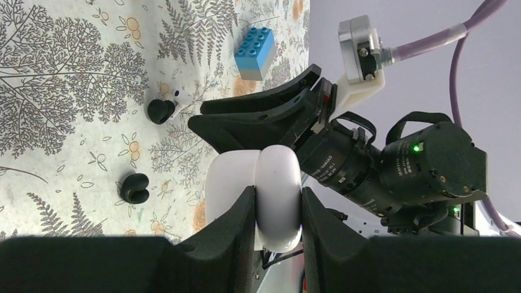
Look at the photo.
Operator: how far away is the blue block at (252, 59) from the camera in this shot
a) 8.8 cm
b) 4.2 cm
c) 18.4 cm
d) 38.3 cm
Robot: d
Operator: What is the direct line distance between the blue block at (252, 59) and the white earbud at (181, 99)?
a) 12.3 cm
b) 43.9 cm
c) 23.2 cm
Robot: a
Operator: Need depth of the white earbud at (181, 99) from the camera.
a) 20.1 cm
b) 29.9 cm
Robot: b
